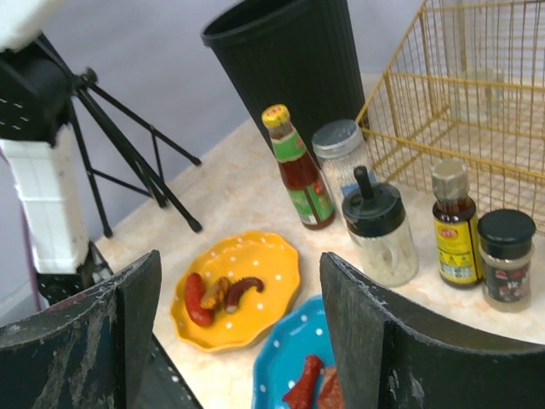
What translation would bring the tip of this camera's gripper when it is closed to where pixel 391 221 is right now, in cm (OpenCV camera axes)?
(13.1, -0.5, 22.7)

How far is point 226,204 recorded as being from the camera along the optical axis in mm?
693

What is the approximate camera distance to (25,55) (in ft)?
1.111

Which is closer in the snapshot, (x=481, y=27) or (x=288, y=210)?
(x=481, y=27)

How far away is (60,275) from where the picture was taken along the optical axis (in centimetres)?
46.1

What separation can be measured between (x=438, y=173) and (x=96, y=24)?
71.7cm

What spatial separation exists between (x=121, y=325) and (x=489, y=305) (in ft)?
1.272

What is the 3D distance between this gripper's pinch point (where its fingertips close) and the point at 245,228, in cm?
47.3

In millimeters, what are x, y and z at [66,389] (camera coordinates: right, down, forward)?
(-40, 36, 68)

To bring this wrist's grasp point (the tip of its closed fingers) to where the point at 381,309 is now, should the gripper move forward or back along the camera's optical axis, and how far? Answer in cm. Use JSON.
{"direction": "back", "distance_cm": 5.9}

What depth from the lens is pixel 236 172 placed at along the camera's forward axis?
77.0 centimetres

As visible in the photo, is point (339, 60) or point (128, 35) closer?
point (339, 60)

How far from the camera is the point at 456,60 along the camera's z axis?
1.632 feet

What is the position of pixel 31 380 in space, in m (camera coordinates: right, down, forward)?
(-0.039, 0.029, 0.057)

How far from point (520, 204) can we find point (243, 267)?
14.23 inches

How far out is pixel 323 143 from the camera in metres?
0.434

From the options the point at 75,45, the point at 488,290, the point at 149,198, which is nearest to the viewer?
the point at 488,290

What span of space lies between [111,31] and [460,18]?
0.641 metres

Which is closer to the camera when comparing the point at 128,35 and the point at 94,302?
the point at 94,302

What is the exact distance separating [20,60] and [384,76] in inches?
16.44

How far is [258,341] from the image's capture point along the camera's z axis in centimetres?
43.7

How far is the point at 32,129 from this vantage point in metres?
0.351

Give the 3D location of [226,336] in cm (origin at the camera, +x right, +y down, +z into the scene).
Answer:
(-5.9, 16.7, 45.9)

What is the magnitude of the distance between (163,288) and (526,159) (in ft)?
1.805

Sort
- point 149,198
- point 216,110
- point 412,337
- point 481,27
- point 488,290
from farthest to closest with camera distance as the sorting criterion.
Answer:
point 216,110, point 149,198, point 481,27, point 488,290, point 412,337

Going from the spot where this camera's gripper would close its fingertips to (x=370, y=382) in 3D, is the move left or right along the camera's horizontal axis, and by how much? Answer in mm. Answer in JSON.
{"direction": "right", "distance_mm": 37}

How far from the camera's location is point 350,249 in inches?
19.72
